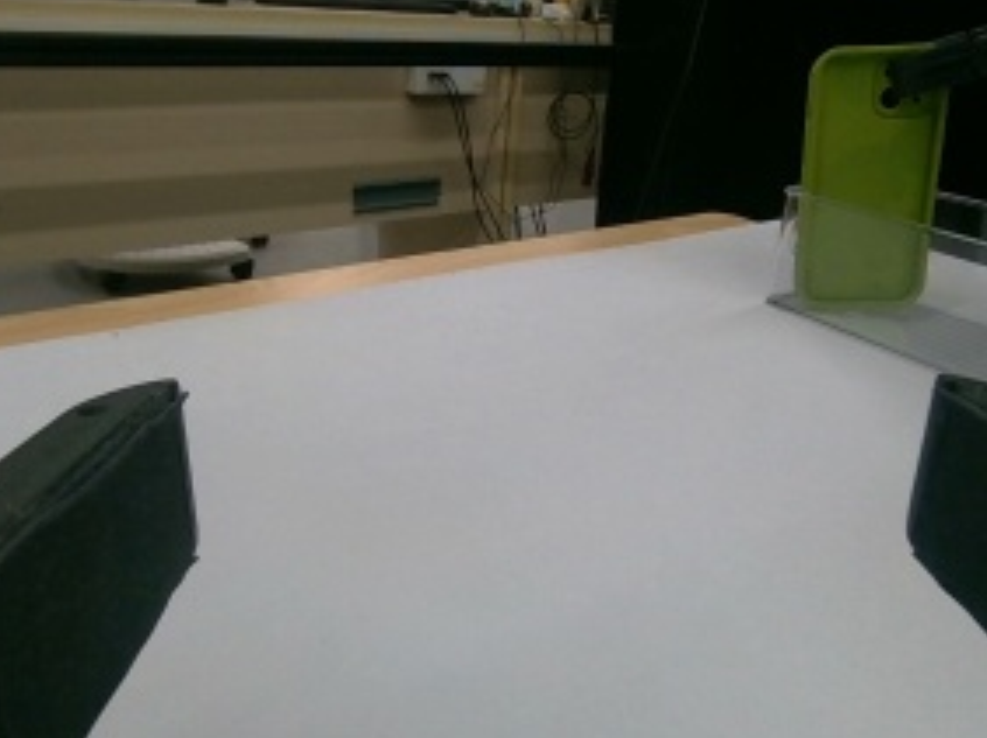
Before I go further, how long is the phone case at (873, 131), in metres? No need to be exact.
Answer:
~0.15m
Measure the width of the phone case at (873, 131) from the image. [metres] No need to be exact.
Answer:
~0.08m
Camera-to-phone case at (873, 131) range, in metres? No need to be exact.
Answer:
~0.45m
